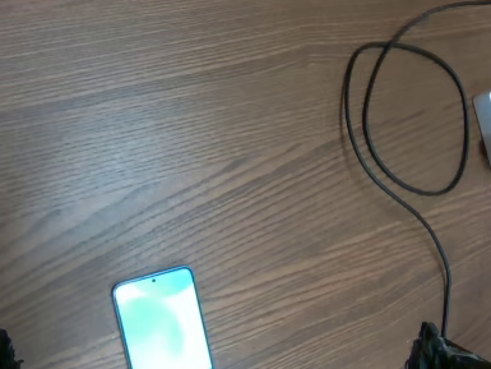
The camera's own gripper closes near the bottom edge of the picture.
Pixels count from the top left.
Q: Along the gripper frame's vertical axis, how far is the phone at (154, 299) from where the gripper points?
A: Down by 17.0 centimetres.
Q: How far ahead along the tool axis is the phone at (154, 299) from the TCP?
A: 23.1 centimetres.
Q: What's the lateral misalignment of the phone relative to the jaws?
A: Left by 5.8 centimetres.
